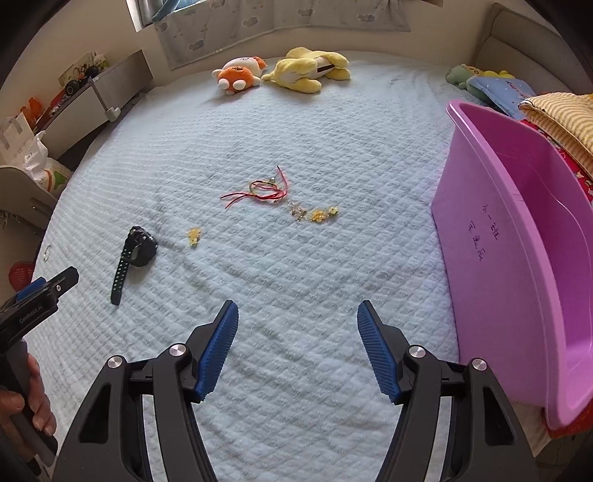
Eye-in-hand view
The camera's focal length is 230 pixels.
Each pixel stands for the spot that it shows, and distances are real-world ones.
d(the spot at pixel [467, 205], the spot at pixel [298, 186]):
10 inches
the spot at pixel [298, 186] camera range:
14 inches
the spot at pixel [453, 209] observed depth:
10 inches
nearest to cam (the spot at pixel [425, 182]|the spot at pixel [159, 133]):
The spot at pixel [425, 182]
